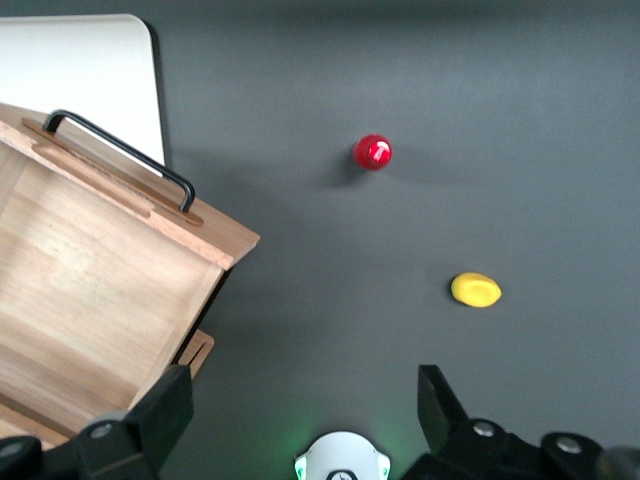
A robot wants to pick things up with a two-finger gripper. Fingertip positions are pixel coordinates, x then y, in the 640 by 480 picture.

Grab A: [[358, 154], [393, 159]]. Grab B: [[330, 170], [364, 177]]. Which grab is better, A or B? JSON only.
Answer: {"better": "A", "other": "misses"}

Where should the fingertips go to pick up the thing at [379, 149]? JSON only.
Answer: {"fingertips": [[357, 149], [395, 158]]}

